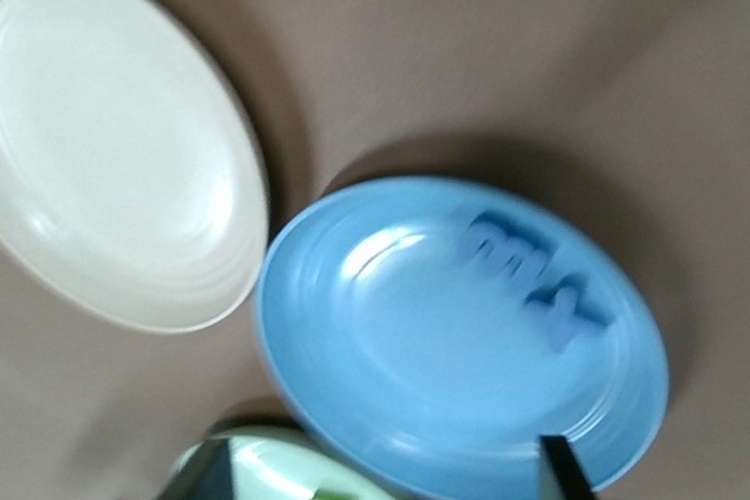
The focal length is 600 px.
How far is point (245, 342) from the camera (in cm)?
36.6
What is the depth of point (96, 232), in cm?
34.8
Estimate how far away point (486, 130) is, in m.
0.246
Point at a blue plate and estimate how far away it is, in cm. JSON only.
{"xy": [446, 325], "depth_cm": 29.6}
